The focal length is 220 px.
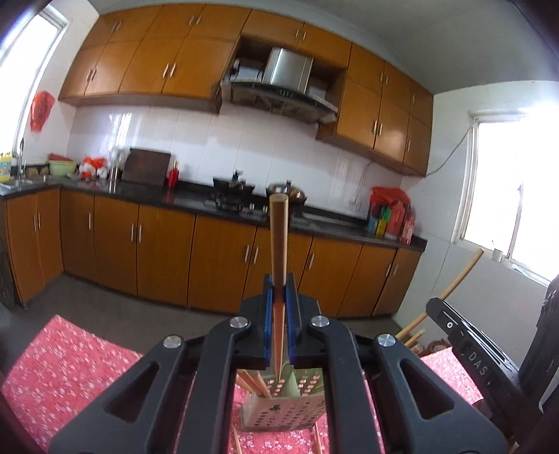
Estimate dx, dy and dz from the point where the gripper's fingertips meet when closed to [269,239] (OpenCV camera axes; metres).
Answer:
(-0.058, 0.033, 1.216)

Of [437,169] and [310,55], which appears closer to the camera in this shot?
[310,55]

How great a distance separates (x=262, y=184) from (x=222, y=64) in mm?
1057

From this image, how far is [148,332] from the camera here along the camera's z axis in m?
1.03

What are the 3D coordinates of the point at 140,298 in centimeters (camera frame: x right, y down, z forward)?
(-102.7, 52.1, 129.1)

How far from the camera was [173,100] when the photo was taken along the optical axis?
1251mm

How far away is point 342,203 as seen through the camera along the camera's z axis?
201.8 centimetres

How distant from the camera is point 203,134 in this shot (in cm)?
160.7

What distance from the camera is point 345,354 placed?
59mm

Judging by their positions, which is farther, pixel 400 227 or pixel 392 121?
pixel 400 227

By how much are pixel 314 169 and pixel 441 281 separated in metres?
1.53

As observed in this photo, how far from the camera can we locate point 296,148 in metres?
1.81

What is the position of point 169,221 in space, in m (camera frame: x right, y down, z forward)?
(-0.657, -0.037, 1.181)

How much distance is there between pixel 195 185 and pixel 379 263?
1639mm

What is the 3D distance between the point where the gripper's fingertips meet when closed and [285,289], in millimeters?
26

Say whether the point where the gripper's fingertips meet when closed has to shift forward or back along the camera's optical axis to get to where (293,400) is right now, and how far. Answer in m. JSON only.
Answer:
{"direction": "forward", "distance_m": 0.074}

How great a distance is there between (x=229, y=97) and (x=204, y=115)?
0.893ft

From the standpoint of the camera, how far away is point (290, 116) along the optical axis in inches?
66.59

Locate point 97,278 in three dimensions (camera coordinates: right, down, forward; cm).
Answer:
(-135.5, 37.6, 114.3)

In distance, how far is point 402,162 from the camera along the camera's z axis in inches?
65.47

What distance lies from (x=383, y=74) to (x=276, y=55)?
3.241ft

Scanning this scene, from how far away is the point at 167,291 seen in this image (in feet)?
4.23

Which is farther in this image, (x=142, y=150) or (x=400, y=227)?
(x=400, y=227)

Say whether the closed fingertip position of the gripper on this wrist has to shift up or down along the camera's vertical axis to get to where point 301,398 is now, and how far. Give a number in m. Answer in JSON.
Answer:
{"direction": "down", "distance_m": 0.181}

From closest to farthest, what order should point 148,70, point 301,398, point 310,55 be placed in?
point 301,398 → point 148,70 → point 310,55

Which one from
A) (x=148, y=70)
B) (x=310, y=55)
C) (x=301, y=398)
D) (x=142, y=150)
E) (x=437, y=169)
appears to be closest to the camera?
(x=301, y=398)

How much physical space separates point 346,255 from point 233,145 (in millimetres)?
1255
